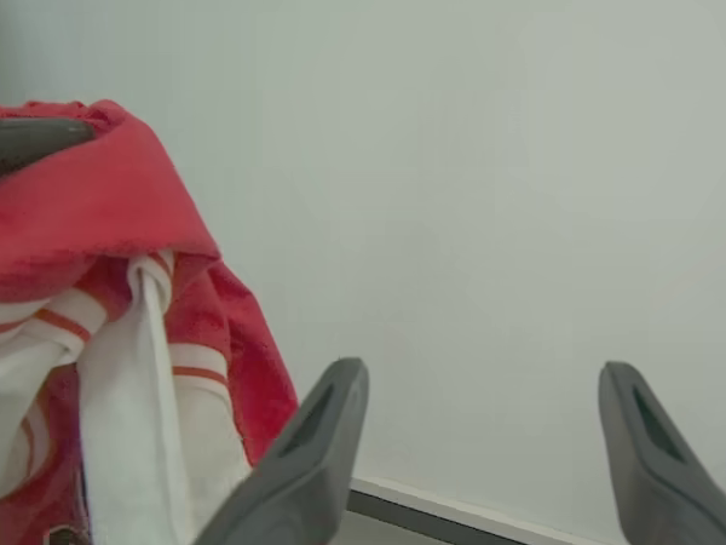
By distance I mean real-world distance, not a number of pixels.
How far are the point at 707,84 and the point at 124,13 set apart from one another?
694 millimetres

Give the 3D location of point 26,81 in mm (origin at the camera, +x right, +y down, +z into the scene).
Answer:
(-468, -264, 960)

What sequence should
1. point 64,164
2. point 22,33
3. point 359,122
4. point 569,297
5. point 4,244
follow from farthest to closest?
point 22,33, point 359,122, point 569,297, point 64,164, point 4,244

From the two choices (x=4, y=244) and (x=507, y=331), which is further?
(x=507, y=331)

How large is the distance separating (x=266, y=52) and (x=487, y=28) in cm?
26.6

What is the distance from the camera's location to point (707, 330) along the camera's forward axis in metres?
0.53

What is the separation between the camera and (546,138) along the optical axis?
22.50 inches

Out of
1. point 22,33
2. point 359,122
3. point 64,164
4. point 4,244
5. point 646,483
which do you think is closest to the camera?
point 646,483

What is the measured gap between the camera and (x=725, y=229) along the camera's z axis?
498 millimetres

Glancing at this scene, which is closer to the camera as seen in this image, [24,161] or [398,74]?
[24,161]

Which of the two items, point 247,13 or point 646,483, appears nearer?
point 646,483

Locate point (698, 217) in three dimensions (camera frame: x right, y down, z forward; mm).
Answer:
(310, -56, 509)

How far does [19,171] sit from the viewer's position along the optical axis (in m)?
0.20

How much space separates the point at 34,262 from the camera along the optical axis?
0.17 m

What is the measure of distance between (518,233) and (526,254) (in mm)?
25

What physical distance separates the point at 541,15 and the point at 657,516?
0.57 metres

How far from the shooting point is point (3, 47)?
96.9 cm

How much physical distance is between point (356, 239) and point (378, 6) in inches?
9.78

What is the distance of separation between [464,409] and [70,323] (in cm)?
58.6

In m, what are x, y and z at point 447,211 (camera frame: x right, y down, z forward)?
(0.090, -0.067, 0.651)

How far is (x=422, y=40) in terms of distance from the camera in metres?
0.62

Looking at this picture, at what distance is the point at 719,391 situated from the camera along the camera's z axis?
1.744ft

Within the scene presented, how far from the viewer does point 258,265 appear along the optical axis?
81.7cm
